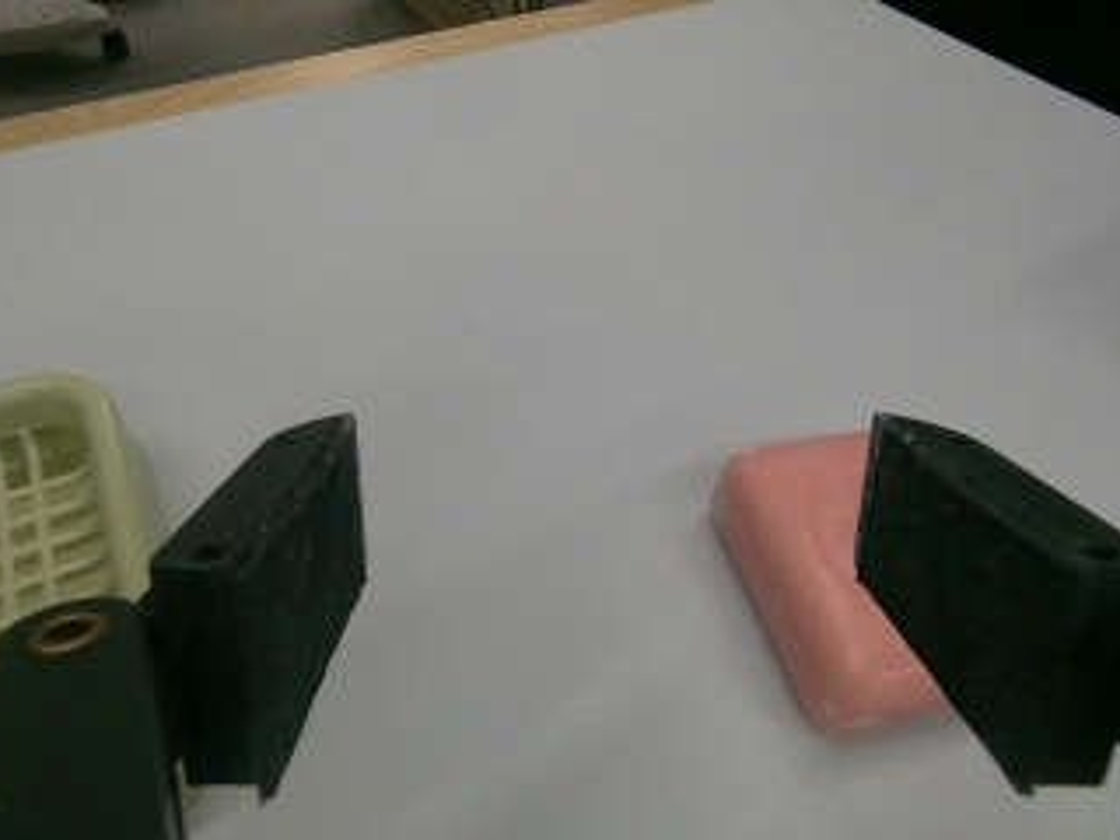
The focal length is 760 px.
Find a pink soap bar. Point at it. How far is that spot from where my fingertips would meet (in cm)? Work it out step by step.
Where the fingertips would meet: at (597, 470), depth ~ 11.4 cm
Pink soap bar: at (785, 498), depth ~ 20.4 cm
Forward = object depth - fingertip depth = 20.4 - 11.4 = 9.0 cm
Right of the fingertips ~ 5.9 cm
Down from the fingertips ~ 1.4 cm
Total distance = sqrt(forward**2 + right**2 + down**2) = sqrt(9.0**2 + 5.9**2 + 1.4**2) = 10.9 cm
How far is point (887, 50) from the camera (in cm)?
46.8
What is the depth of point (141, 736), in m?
0.053
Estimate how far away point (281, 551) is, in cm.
7.4
